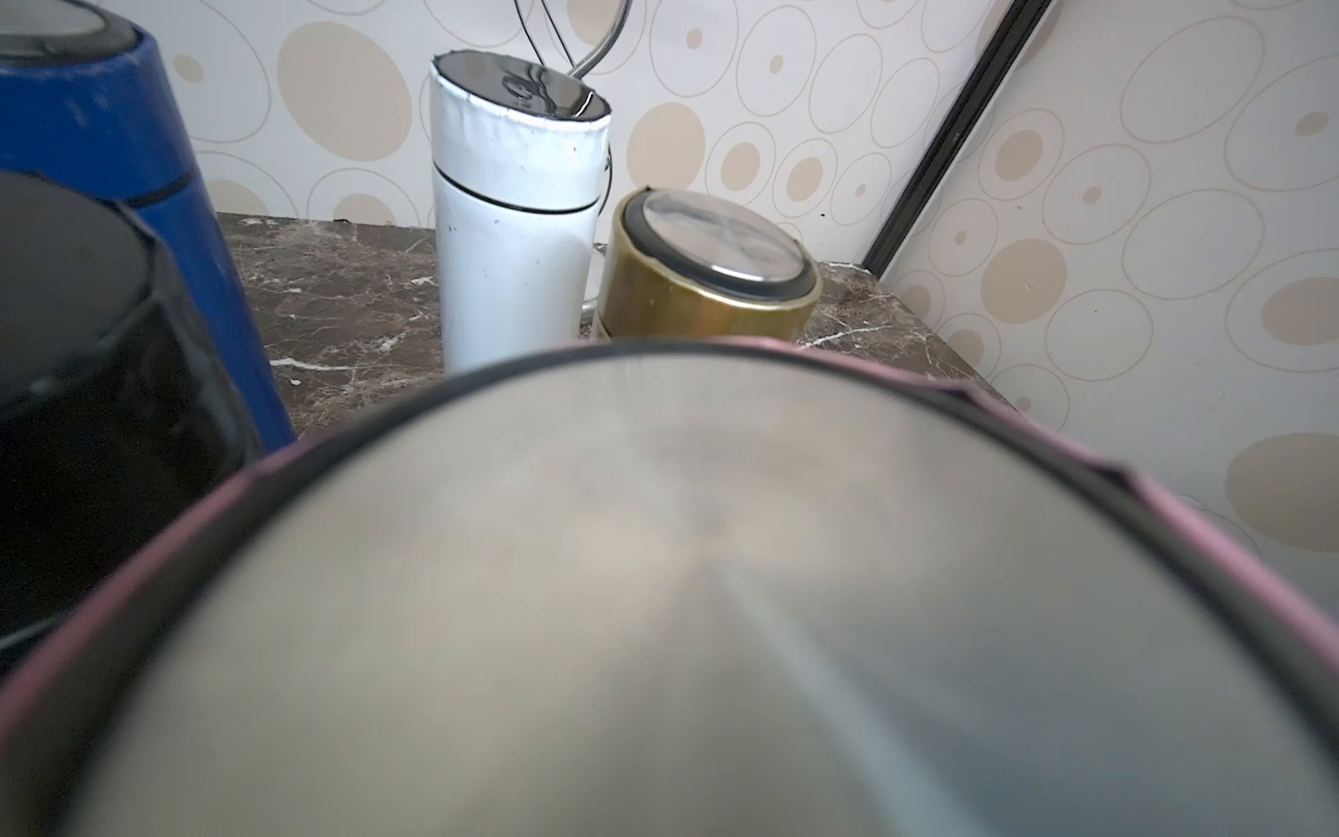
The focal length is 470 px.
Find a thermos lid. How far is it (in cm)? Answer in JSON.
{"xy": [713, 239], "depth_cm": 12.7}
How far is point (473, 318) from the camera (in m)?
0.196
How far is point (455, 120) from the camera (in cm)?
15.1
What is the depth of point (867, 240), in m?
0.802
